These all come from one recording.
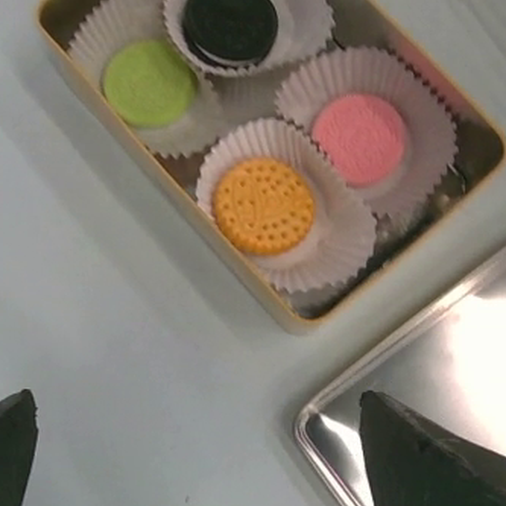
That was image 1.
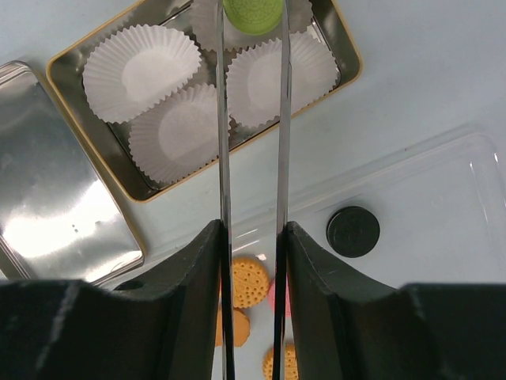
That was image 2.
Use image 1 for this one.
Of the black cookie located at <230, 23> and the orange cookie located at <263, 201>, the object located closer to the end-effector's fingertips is the orange cookie.
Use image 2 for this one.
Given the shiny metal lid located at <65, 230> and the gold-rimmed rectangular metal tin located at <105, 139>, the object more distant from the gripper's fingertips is the shiny metal lid.
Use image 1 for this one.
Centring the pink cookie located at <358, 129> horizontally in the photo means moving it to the left.
